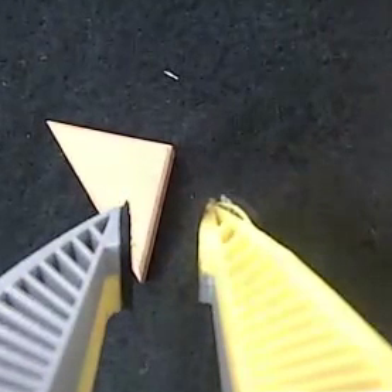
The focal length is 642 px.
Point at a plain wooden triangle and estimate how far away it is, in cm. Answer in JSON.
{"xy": [116, 169], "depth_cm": 16.4}
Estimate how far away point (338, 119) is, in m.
0.166
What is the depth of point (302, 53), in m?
0.175
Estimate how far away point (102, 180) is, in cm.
16.3
